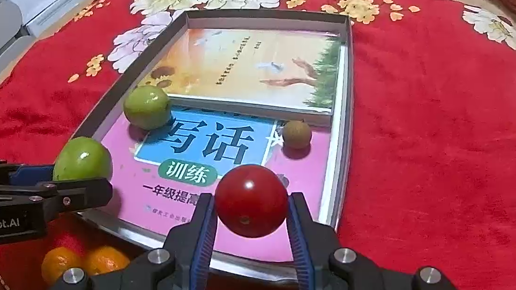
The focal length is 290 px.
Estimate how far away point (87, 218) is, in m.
0.167
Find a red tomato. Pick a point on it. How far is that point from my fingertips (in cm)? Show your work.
Where the fingertips would meet: at (255, 206), depth ≈ 12.9 cm
Red tomato: at (252, 200), depth ≈ 10.6 cm
Forward = object depth - fingertip depth = 10.6 - 12.9 = -2.3 cm
Right of the fingertips ≈ -0.1 cm
Down from the fingertips ≈ -0.9 cm
Total distance = sqrt(forward^2 + right^2 + down^2) = sqrt((-2.3)^2 + (-0.1)^2 + (-0.9)^2) = 2.5 cm
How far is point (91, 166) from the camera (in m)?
0.169
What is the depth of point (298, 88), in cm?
26.0
